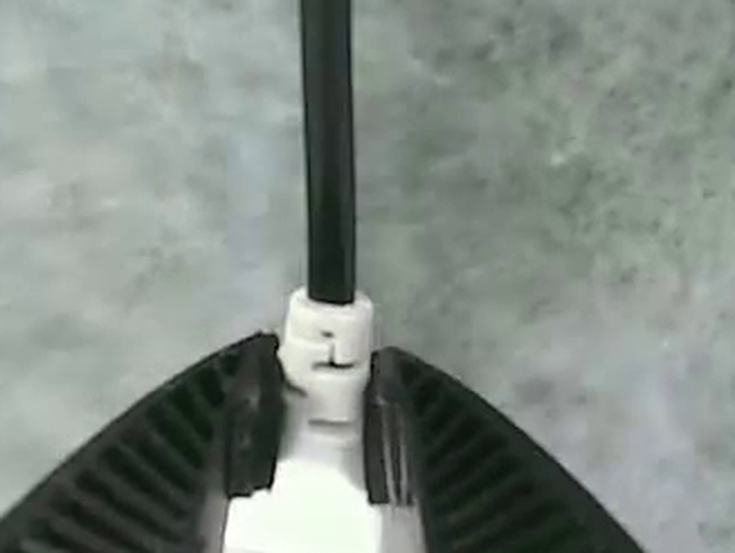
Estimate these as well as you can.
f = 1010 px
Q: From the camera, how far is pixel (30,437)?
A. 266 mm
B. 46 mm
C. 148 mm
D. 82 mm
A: C
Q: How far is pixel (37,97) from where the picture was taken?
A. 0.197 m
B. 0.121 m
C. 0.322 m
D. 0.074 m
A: B
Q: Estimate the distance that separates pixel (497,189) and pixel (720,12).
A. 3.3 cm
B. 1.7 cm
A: A
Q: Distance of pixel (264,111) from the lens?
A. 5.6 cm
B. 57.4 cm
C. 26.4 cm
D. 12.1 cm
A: D
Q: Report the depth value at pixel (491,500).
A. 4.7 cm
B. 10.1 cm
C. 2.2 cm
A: B
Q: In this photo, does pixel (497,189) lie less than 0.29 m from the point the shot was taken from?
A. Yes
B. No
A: A
